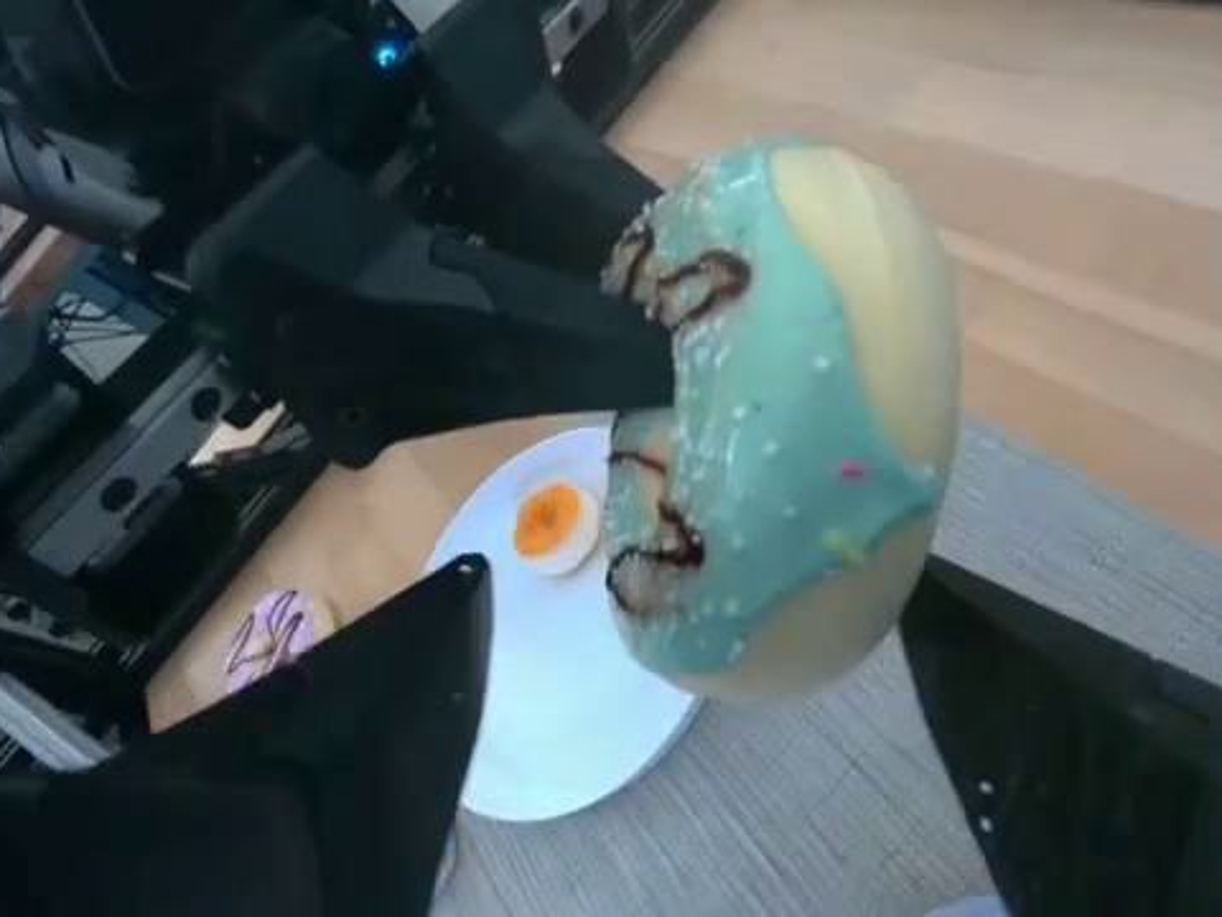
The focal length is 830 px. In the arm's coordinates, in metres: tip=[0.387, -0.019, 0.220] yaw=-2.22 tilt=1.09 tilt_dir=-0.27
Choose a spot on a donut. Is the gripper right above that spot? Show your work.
Donut: pixel (803, 383)
Where the gripper would land: (717, 604)
Error right in the picture ~ 0.024 m
Error up in the picture ~ 0.015 m
Picture right, in the arm's axes = (cos(yaw), sin(yaw)) = (cos(-2.22), sin(-2.22)) = (-0.605, -0.797)
Picture up, in the arm's axes = (-sin(yaw), cos(yaw)) = (0.797, -0.605)
Move = error right * picture right + error up * picture up = 0.024 * (-0.605, -0.797) + 0.015 * (0.797, -0.605) = (-0.003, -0.028) m
New position = tip + move = (0.387, -0.019) + (-0.003, -0.028) = (0.384, -0.047) m
Length of the move = sqrt((-0.003)**2 + (-0.028)**2) = 0.028 m
Lined up (within 0.02 m)? 0.028 >= 0.02, so no
